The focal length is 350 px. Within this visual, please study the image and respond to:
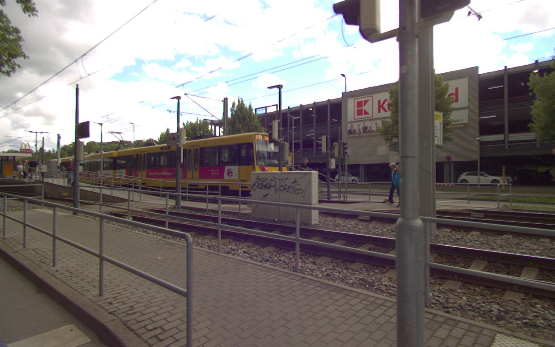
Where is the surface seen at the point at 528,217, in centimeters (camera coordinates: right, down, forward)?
(730, 123, 1036)

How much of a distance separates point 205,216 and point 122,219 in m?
2.66

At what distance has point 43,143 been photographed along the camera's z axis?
24522 millimetres

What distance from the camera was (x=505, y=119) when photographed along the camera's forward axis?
33.3m

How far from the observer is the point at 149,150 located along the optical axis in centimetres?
2590

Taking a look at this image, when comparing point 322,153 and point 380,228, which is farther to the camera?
point 322,153

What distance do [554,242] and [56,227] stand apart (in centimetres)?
1117

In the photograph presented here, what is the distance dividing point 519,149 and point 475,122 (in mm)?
4385

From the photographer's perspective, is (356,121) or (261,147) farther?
(356,121)

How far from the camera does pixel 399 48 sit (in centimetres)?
210

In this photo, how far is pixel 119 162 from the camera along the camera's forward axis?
98.0ft

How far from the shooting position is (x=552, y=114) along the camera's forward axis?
78.1 feet

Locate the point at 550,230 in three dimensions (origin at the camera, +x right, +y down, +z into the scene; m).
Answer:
(6.71, 1.36, 8.76)

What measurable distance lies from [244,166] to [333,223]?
9.23m

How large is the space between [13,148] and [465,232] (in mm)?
62375

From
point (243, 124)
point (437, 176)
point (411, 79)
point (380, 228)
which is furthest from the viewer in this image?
point (243, 124)

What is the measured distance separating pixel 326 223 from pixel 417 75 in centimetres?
795

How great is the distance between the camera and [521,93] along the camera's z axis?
38948mm

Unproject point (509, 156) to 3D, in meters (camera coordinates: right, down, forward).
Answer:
(21.65, -1.56, 33.12)

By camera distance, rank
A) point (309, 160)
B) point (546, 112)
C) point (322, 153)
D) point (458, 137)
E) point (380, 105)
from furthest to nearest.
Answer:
point (309, 160)
point (380, 105)
point (458, 137)
point (546, 112)
point (322, 153)

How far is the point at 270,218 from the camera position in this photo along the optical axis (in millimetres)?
10101

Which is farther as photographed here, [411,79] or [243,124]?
[243,124]

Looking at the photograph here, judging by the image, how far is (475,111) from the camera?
34.8 m
